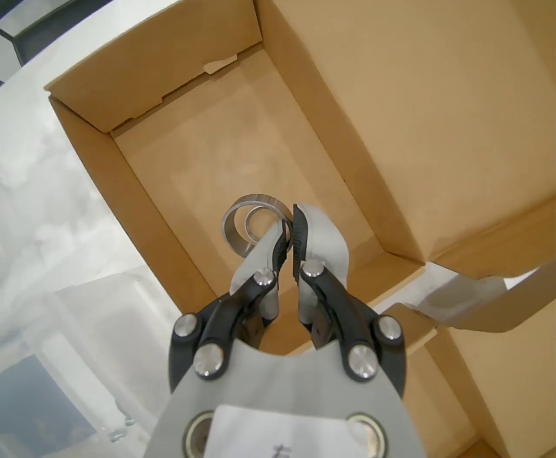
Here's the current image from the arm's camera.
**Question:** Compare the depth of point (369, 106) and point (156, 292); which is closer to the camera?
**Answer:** I'd say point (369, 106).

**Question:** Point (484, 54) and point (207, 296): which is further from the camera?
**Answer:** Farther: point (207, 296)

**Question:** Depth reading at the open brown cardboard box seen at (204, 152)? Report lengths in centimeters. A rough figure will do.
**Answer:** Depth: 24 cm.

